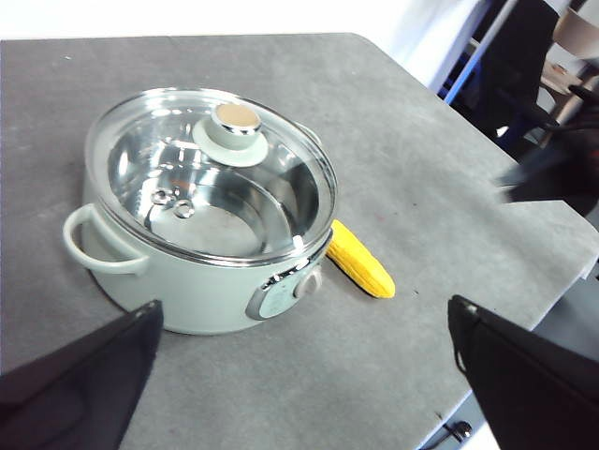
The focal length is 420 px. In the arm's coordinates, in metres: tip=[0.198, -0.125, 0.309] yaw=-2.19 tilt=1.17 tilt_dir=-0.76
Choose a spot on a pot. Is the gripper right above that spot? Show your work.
Pot: pixel (204, 216)
Spot straight below the gripper: below the picture
Error right in the picture: about -0.045 m
Error up in the picture: about 0.306 m
Picture right, in the arm's axes = (cos(yaw), sin(yaw)) = (cos(-2.19), sin(-2.19)) = (-0.580, -0.814)
Picture up, in the arm's axes = (-sin(yaw), cos(yaw)) = (0.814, -0.580)
Move = error right * picture right + error up * picture up = -0.045 * (-0.580, -0.814) + 0.306 * (0.814, -0.580) = (0.275, -0.141) m
Goal = tip + move = (0.198, -0.125) + (0.275, -0.141) = (0.473, -0.266) m
Length of the move = sqrt(0.275^2 + (-0.141)^2) = 0.309 m
Lined up (within 0.02 m)? 0.309 >= 0.02, so no
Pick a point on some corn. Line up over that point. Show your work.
Corn: pixel (348, 252)
Spot straight below the gripper: below the picture
Error right in the picture: about 0.139 m
Error up in the picture: about 0.282 m
Picture right, in the arm's axes = (cos(yaw), sin(yaw)) = (cos(-2.19), sin(-2.19)) = (-0.580, -0.814)
Picture up, in the arm's axes = (-sin(yaw), cos(yaw)) = (0.814, -0.580)
Move = error right * picture right + error up * picture up = 0.139 * (-0.580, -0.814) + 0.282 * (0.814, -0.580) = (0.149, -0.277) m
Goal = tip + move = (0.198, -0.125) + (0.149, -0.277) = (0.347, -0.402) m
Length of the move = sqrt(0.149^2 + (-0.277)^2) = 0.315 m
Lined up already (within 0.02 m)? 0.315 >= 0.02, so no
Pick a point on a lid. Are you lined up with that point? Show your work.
Lid: pixel (209, 175)
Spot straight below the gripper: below the picture
Error right in the picture: about -0.049 m
Error up in the picture: about 0.334 m
Picture right, in the arm's axes = (cos(yaw), sin(yaw)) = (cos(-2.19), sin(-2.19)) = (-0.580, -0.814)
Picture up, in the arm's axes = (-sin(yaw), cos(yaw)) = (0.814, -0.580)
Move = error right * picture right + error up * picture up = -0.049 * (-0.580, -0.814) + 0.334 * (0.814, -0.580) = (0.300, -0.154) m
Goal = tip + move = (0.198, -0.125) + (0.300, -0.154) = (0.498, -0.279) m
Length of the move = sqrt(0.300^2 + (-0.154)^2) = 0.337 m
Lined up (within 0.02 m)? 0.337 >= 0.02, so no
